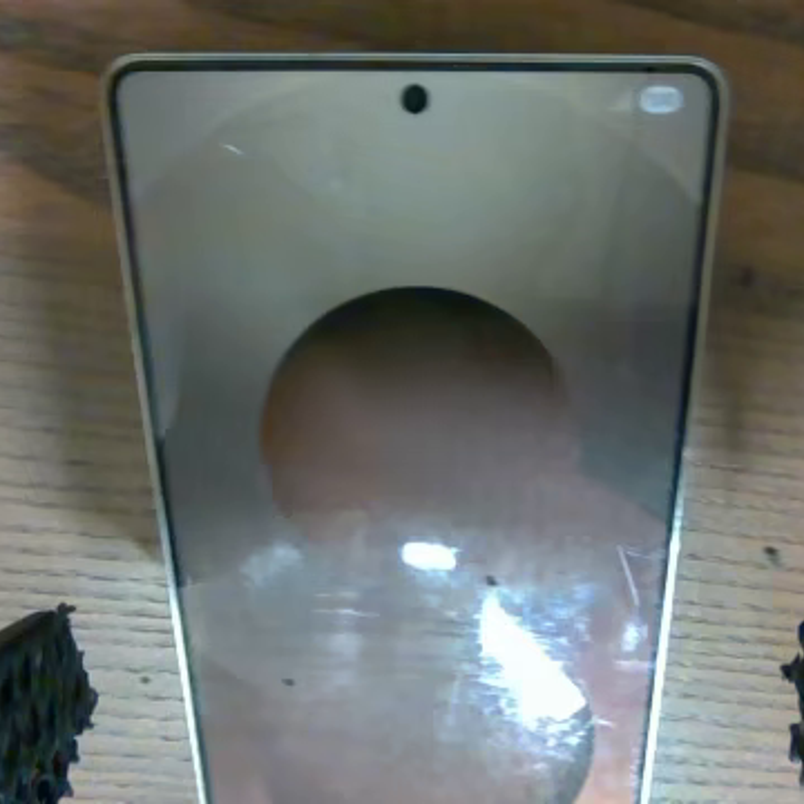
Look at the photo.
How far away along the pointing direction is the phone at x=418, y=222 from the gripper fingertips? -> I'd say 0.027 m.
